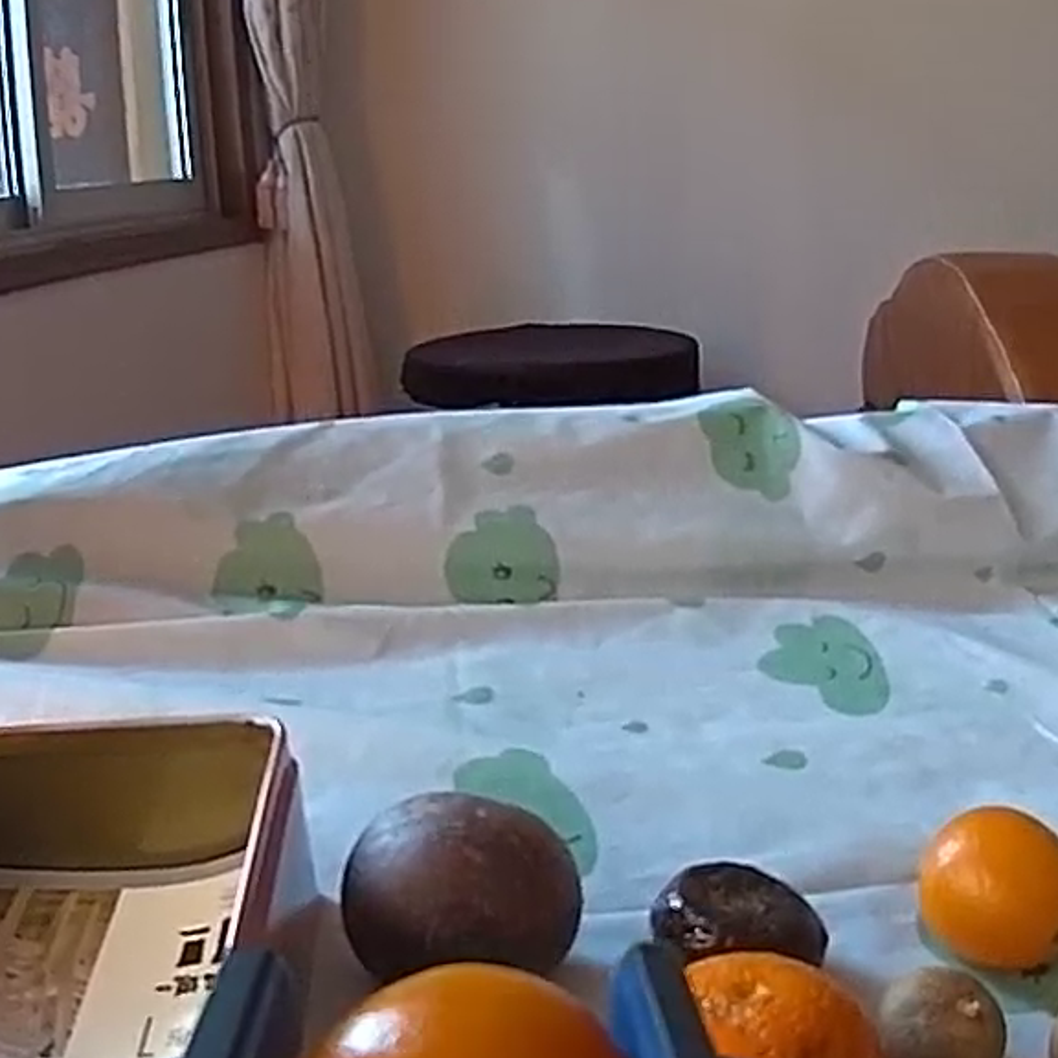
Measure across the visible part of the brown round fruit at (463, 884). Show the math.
True size ≈ 4.8 cm
Edge pixels: (340, 892), (580, 878)
Apparent size = sqrt((580 - 340)^2 + (892 - 878)^2) = 240 px
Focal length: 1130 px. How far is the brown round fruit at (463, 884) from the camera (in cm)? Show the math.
Distance from the camera = focal length * true size / apparent size = 1130 * 4.8 / 240 = 22.6 cm
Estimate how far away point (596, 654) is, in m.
0.393
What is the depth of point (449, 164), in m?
2.449
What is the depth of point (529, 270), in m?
2.519
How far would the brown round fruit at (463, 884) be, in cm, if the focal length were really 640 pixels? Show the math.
Distance from the camera = focal length * true size / apparent size = 640 * 4.8 / 240 = 12.8 cm
